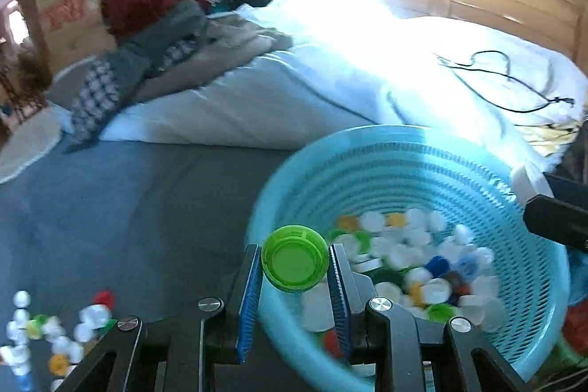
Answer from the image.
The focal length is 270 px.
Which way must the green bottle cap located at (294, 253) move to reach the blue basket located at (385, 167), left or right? right
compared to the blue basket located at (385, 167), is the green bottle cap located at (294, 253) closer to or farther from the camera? closer
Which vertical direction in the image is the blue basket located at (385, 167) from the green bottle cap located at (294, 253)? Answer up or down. up
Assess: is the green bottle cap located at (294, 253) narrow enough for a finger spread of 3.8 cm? yep
